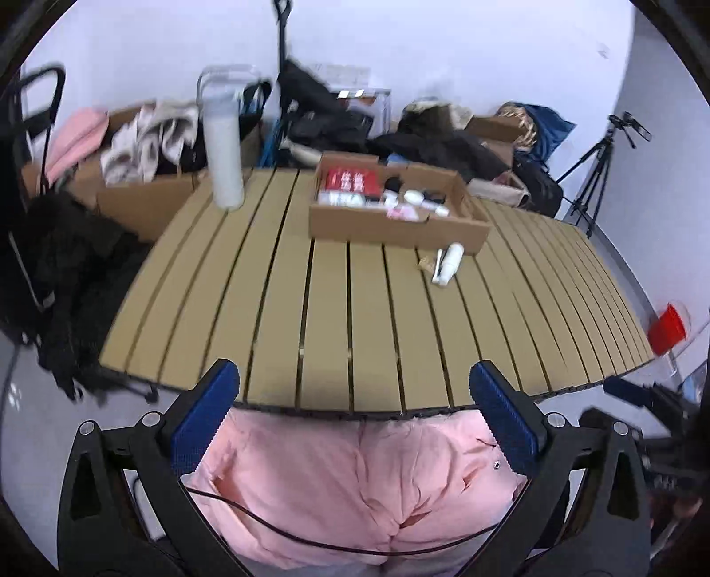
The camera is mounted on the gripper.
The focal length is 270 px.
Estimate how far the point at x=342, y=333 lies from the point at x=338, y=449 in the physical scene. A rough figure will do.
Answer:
Close to 6 in.
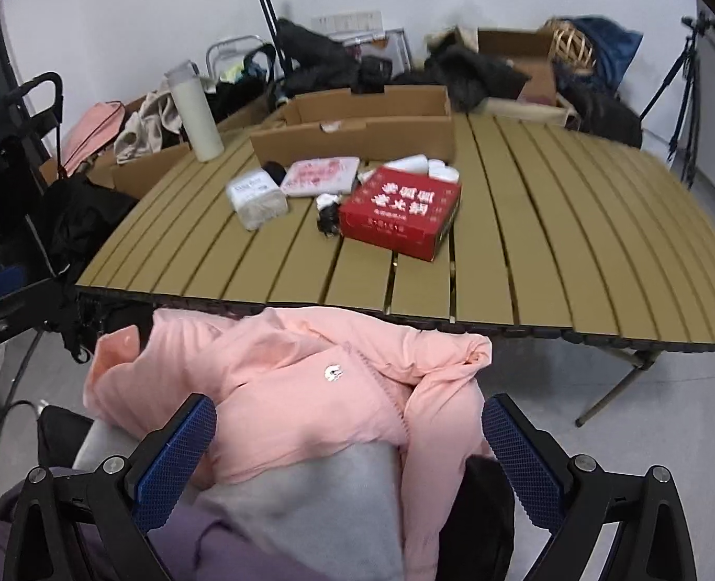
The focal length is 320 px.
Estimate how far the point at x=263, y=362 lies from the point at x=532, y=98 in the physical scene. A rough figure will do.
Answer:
Close to 34 in.
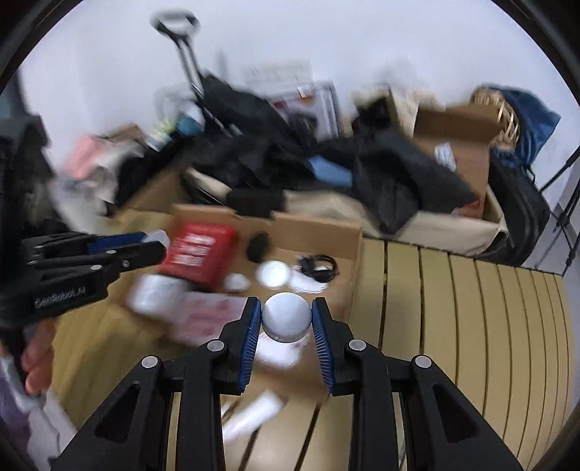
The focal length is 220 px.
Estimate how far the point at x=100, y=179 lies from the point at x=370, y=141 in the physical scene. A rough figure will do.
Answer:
Close to 29 in.
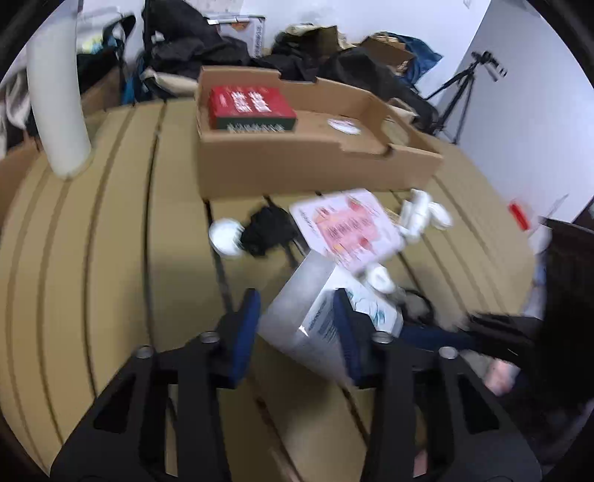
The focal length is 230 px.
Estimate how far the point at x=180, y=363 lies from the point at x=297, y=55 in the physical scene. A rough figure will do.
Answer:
Close to 32 in.
